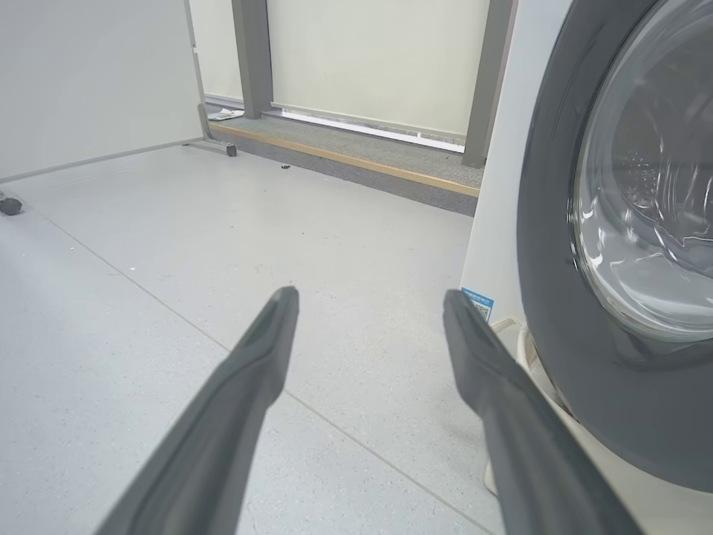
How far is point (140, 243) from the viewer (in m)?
1.15

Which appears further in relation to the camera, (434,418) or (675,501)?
(434,418)

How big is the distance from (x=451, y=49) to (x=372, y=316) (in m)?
1.23

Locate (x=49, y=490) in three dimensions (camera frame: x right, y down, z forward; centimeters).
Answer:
(-44.4, 32.2, 53.6)

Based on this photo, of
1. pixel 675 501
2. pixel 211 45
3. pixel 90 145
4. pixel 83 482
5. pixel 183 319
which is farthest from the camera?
pixel 211 45

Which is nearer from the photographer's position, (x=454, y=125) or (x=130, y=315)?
(x=130, y=315)

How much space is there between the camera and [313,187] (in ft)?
5.12

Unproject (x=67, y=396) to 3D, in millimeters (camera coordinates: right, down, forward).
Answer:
(-522, 233, 678)

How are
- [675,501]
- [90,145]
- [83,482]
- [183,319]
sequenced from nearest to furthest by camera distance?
[675,501]
[83,482]
[183,319]
[90,145]

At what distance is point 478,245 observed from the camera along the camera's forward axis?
646mm

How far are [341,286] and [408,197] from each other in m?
0.62

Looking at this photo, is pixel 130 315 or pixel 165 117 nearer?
pixel 130 315

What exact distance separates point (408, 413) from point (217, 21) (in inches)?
87.95

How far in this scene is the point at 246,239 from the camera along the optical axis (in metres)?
1.17

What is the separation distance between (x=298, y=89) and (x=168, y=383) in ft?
5.77

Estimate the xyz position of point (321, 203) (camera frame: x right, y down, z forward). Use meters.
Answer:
(-0.133, -0.241, 1.410)

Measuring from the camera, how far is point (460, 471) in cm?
55.3

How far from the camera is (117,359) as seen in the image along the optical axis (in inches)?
29.88

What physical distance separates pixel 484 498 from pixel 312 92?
197.8 cm

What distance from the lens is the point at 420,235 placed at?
1173mm

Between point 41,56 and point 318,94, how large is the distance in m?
1.14

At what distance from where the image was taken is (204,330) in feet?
2.71

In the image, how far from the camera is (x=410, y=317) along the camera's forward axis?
2.786 ft
